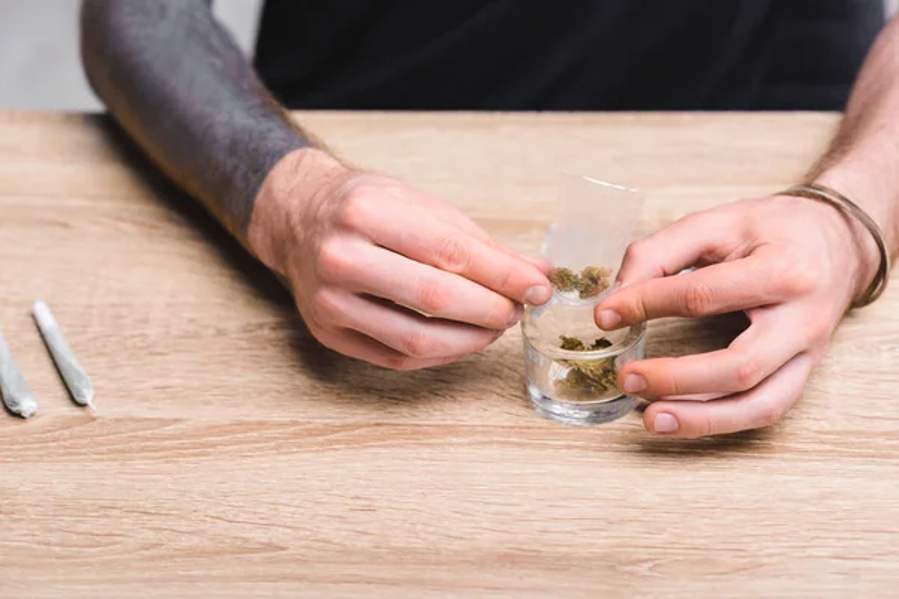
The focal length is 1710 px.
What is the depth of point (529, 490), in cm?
72.3
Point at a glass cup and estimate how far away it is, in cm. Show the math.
Pixel: (577, 369)
Endpoints: (541, 306), (613, 420)
Span in the image = √((613 − 541)² + (420 − 306)²) = 135 px
True span ≈ 5.9 cm
Depth = focal length × true span / span in the image = 1710 × 5.9 / 135 = 74.7 cm
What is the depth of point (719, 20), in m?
1.070
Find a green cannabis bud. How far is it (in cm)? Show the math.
Pixel: (582, 280)
Endpoints: (550, 279), (610, 282)
Span in the image = √((610 − 550)² + (282 − 279)²) = 60 px
True span ≈ 2.6 cm
Depth = focal length × true span / span in the image = 1710 × 2.6 / 60 = 74.1 cm
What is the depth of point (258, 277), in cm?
86.0
